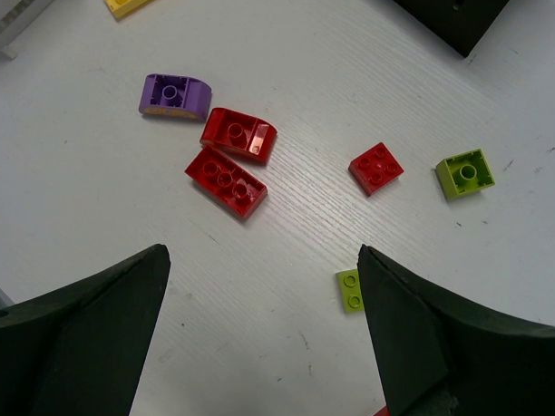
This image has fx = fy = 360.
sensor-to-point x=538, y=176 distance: 30.1 cm
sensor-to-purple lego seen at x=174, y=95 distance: 31.5 cm
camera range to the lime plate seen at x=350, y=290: 27.5 cm
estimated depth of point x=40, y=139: 33.9 cm
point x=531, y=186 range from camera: 30.0 cm
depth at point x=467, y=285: 28.7 cm
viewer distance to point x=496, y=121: 31.3 cm
